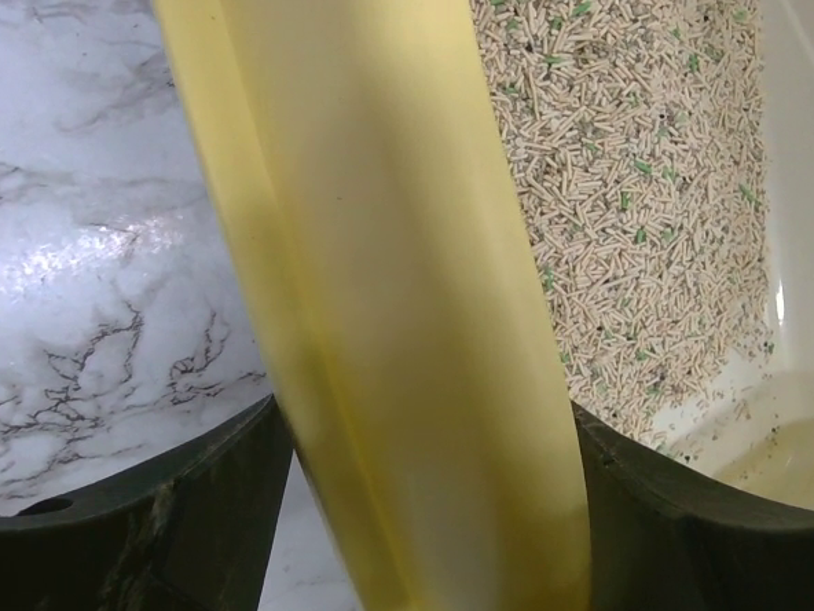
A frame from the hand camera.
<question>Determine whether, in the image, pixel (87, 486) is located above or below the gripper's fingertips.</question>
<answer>below</answer>
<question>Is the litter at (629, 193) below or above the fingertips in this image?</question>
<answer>above</answer>
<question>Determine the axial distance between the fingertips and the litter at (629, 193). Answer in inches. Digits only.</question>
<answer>4.2</answer>
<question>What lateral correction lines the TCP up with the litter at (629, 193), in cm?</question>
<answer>8.5 right</answer>
